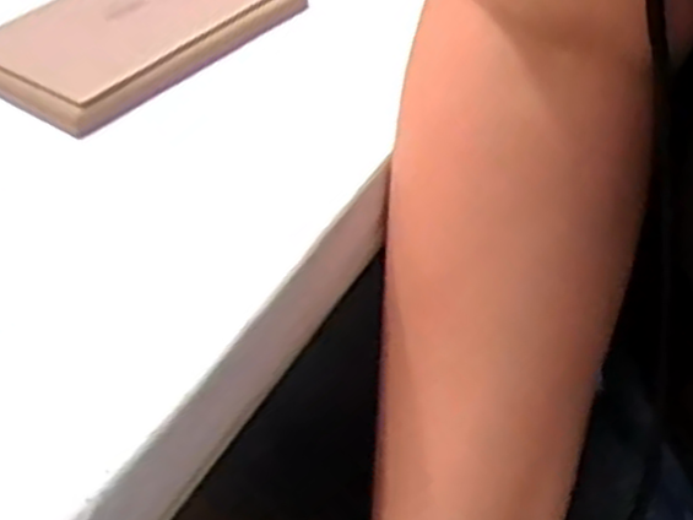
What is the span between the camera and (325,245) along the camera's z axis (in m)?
0.326

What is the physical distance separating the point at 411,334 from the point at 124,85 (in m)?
0.149

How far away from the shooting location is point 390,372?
0.351 meters

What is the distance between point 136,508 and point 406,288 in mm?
122

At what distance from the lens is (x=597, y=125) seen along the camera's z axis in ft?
1.052

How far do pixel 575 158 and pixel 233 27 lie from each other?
168 millimetres

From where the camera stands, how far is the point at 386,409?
0.350 meters

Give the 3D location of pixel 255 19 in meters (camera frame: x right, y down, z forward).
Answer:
(-0.035, -0.101, 0.422)

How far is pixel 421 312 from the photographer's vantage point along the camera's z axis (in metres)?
0.334

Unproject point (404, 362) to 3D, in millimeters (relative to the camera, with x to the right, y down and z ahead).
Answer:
(22, 38, 341)

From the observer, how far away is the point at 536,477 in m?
0.336

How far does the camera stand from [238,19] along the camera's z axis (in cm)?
41.9

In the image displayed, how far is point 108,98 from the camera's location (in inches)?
15.13

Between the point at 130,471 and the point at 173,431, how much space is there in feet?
0.056

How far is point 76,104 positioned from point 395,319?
0.143 meters

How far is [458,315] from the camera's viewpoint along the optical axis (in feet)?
1.079

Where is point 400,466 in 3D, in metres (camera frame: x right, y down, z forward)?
(0.021, 0.077, 0.343)
